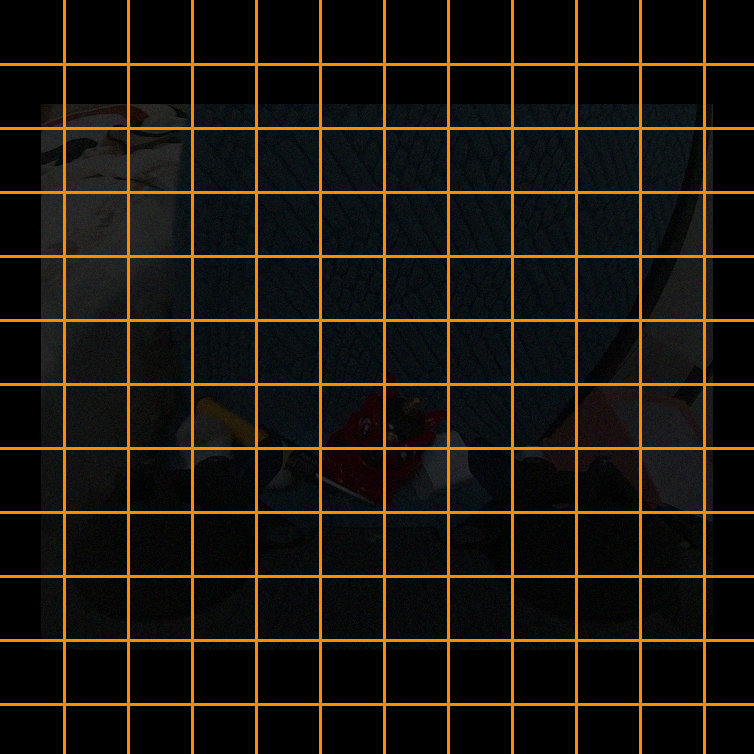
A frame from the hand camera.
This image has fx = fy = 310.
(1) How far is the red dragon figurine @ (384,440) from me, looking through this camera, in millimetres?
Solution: Looks like 197 mm.
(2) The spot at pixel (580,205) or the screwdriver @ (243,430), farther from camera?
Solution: Looks like the screwdriver @ (243,430).
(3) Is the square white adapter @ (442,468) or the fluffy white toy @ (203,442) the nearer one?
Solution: The fluffy white toy is in front.
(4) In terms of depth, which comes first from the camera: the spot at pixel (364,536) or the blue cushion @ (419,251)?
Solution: It looks like the spot at pixel (364,536) is nearer.
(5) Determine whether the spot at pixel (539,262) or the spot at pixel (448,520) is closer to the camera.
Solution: The spot at pixel (539,262), I think.
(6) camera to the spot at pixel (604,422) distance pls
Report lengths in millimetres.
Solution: The spot at pixel (604,422) sits about 242 mm away.
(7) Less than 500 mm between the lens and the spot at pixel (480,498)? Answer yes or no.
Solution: yes
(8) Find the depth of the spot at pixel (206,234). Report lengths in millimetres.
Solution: About 179 mm from the camera.
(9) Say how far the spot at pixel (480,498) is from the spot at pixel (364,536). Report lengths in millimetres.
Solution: It comes to 258 mm.
